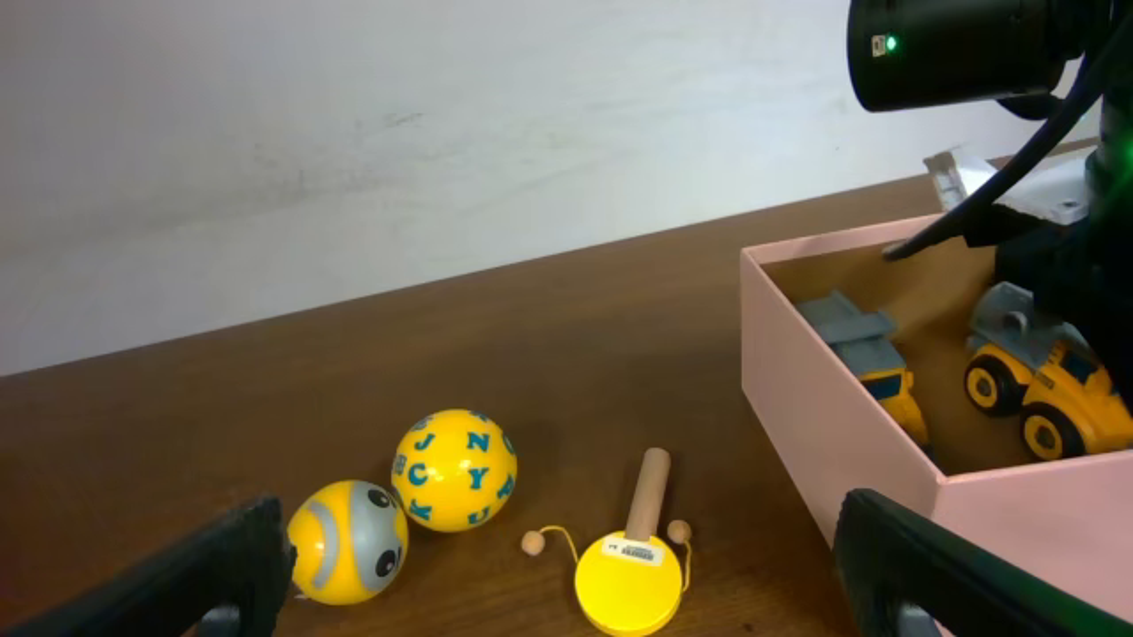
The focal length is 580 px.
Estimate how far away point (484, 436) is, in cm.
29.6
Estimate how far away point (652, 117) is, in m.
0.577
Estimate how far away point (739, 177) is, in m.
0.624
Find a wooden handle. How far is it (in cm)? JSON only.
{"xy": [648, 496], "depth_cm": 29.9}
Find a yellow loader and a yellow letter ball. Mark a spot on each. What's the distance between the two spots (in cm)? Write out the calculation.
Yellow loader: at (1048, 381), depth ≈ 26.1 cm
Yellow letter ball: at (454, 469), depth ≈ 28.0 cm
Offset in the image plane ≈ 28.0 cm
Depth offset = 28.0 - 26.1 = 1.9 cm
Straight-line distance = √(offset in the image plane² + depth offset²) = √(28.0² + 1.9²) = 28.1 cm
